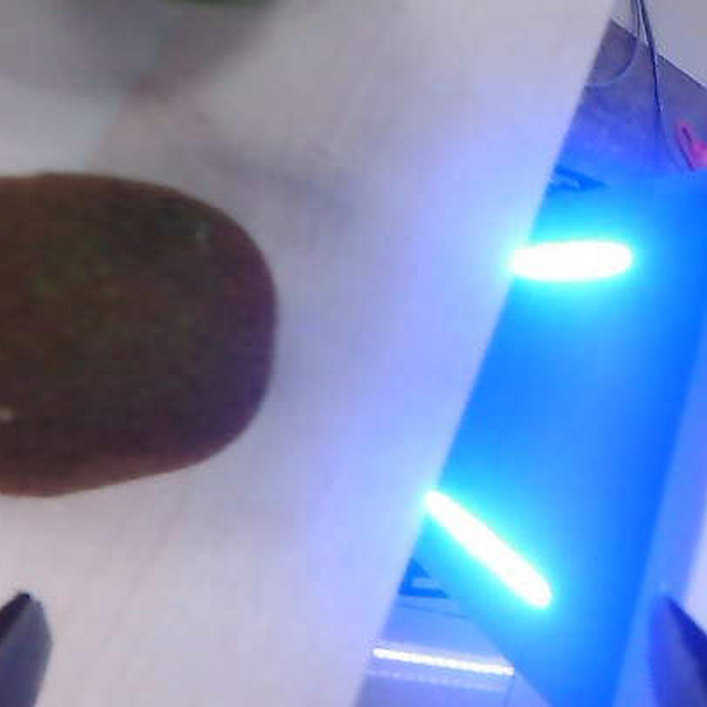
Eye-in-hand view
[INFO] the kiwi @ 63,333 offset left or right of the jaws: Left by 4.9 cm.
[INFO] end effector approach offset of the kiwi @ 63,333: 4.4 cm.
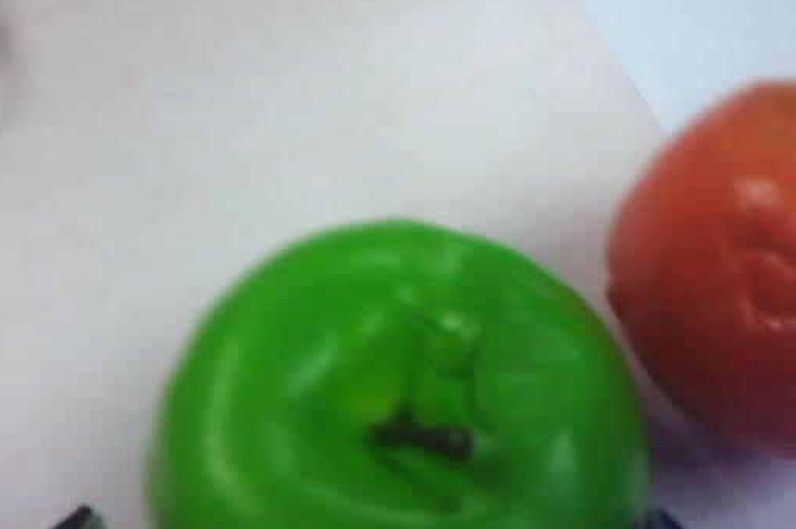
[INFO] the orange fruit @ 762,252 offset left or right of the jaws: Right by 6.1 cm.
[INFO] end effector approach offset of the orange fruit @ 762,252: 3.4 cm.
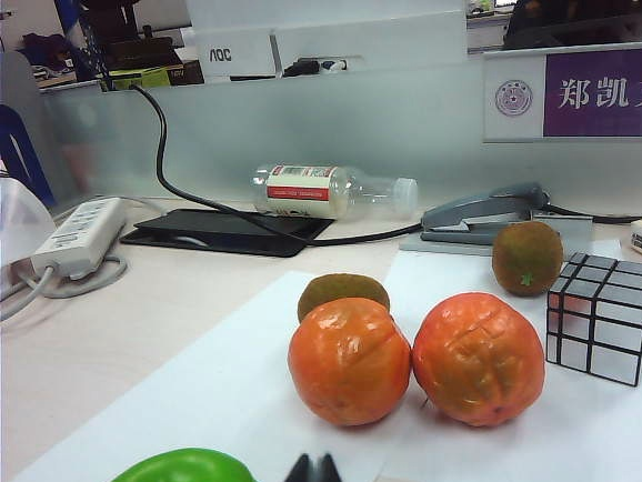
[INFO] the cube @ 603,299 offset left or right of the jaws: Right by 15.1 cm.
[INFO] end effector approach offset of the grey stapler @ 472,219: 39.6 cm.
